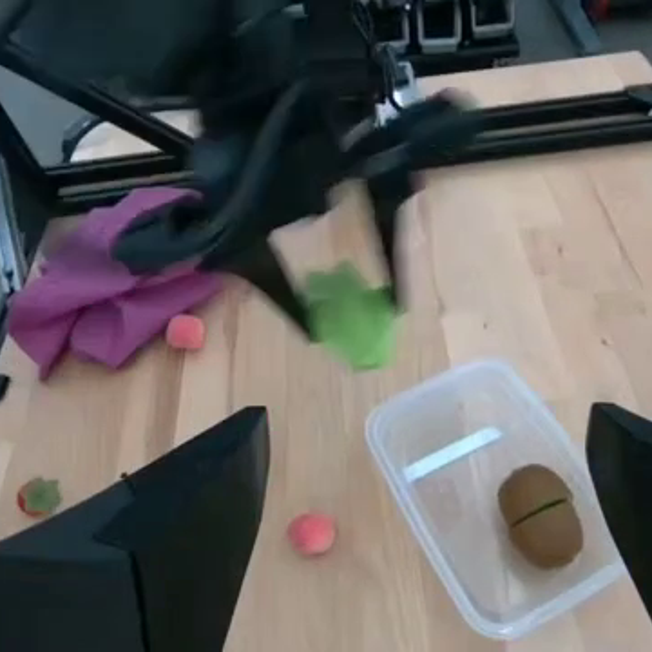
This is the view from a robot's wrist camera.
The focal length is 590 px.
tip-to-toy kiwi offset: 9.6 centimetres to the right, 17.8 centimetres down, 22.2 centimetres forward.
